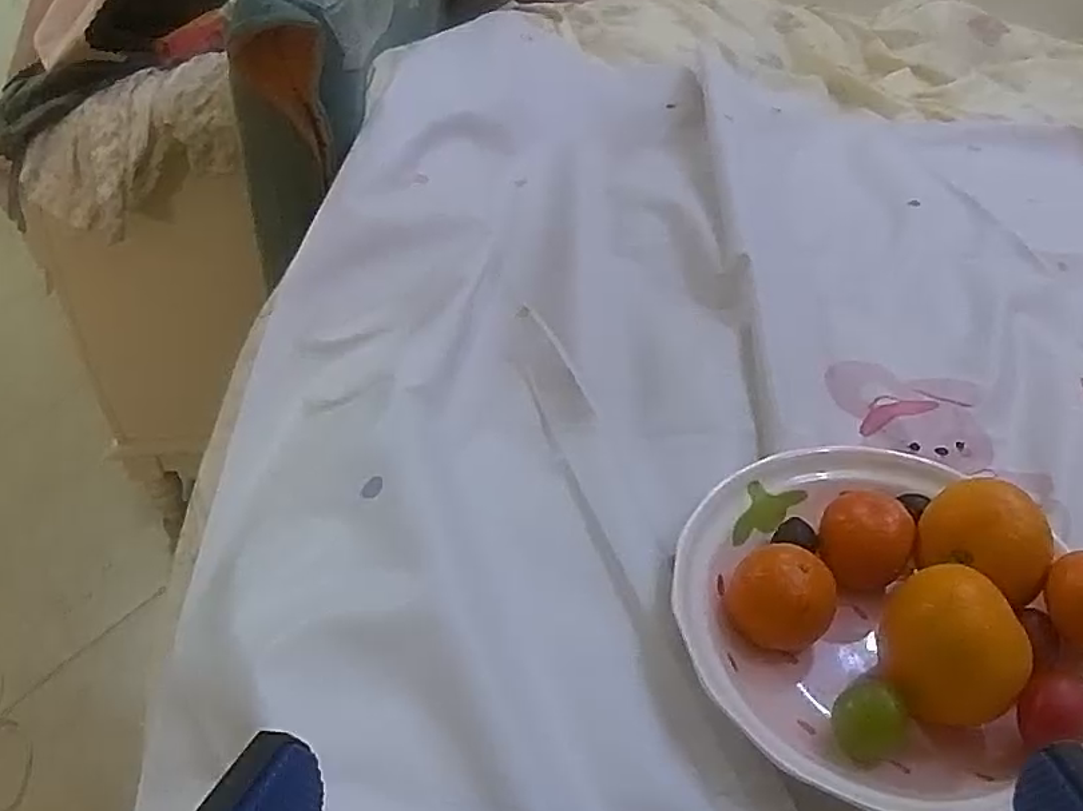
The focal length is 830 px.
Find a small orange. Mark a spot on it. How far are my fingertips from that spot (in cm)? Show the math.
Where the fingertips would meet: pixel (664, 725), depth ≈ 13.1 cm
Small orange: pixel (782, 595), depth ≈ 31.1 cm
Ahead = object depth - fingertip depth = 31.1 - 13.1 = 18.0 cm
Right of the fingertips ≈ 4.5 cm
Down from the fingertips ≈ -0.2 cm
Total distance = √(ahead² + right² + down²) = √(18.0² + 4.5² + (-0.2)²) = 18.6 cm
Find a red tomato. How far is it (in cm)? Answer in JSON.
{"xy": [1058, 710], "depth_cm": 27.5}
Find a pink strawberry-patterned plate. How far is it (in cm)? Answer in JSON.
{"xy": [945, 775], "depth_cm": 28.8}
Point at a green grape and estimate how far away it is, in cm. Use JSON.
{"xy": [864, 715], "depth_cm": 28.4}
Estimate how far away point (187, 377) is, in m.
0.81
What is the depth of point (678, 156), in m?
0.61
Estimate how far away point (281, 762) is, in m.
0.10
